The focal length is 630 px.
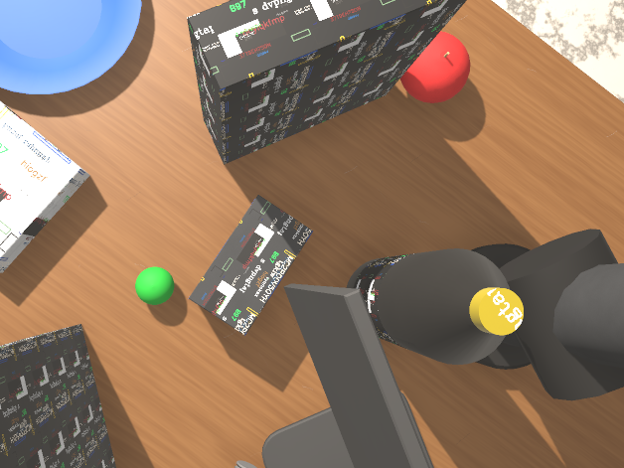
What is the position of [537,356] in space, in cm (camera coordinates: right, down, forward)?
(19.4, 10.5, 55.0)

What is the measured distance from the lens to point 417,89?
688mm

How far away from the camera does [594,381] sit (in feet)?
1.705

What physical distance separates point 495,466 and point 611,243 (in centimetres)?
29.2

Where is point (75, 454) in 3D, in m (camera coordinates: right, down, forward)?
(-0.201, 0.187, 0.537)

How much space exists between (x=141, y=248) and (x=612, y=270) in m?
0.458

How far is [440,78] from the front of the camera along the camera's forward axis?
2.202 ft

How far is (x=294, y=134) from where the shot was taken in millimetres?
714

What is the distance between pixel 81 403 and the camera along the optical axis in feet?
1.955

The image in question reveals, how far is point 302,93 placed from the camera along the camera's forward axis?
1.770 feet

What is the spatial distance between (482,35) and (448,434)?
1.519ft

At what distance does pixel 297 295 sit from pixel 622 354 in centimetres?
23.6

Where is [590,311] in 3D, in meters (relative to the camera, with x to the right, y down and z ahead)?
(0.206, 0.057, 0.472)

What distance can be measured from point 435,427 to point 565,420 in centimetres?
15.4

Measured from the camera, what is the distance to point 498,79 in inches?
29.53

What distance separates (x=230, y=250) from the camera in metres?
0.621

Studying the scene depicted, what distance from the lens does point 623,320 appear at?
17.17 inches
